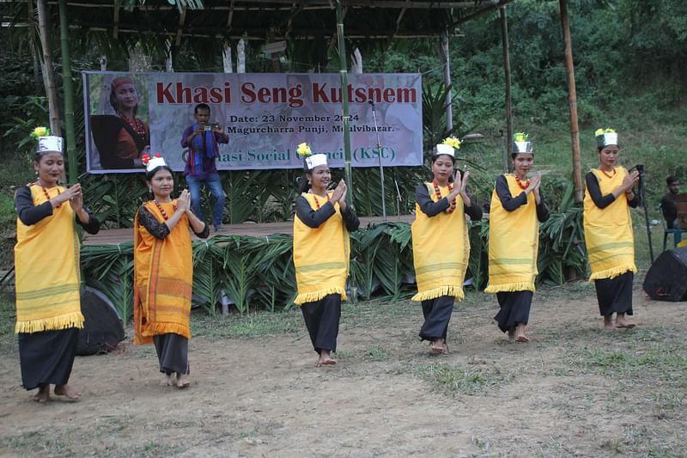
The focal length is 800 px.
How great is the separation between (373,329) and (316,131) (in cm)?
427

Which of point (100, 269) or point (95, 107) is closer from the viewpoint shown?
point (100, 269)

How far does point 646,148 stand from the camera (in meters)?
19.3

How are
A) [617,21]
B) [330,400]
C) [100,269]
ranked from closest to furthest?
[330,400]
[100,269]
[617,21]

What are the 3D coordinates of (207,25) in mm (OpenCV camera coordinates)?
(-1826, -2730, 10773)

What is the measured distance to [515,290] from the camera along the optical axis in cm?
638

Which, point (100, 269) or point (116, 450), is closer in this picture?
point (116, 450)

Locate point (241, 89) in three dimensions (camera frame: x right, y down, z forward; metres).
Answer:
(-1.36, -1.86, 10.72)

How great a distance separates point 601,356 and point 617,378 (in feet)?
2.05

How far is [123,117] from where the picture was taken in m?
10.1

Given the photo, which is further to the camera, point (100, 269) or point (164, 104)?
point (164, 104)

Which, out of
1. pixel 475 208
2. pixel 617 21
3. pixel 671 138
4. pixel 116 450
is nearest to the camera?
pixel 116 450

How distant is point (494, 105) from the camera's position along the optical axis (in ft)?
74.8

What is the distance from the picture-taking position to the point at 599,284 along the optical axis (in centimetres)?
678

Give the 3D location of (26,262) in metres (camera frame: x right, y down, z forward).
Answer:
(-2.07, 0.22, 5.25)

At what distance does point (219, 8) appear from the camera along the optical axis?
998 cm

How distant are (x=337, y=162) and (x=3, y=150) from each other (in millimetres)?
11887

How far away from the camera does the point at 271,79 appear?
10875 millimetres

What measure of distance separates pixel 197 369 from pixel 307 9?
20.7 ft

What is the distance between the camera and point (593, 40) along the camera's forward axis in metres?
24.4

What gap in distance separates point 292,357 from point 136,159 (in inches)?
186

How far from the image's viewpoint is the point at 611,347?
6.11 metres

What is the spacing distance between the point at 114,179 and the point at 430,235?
5.38 m
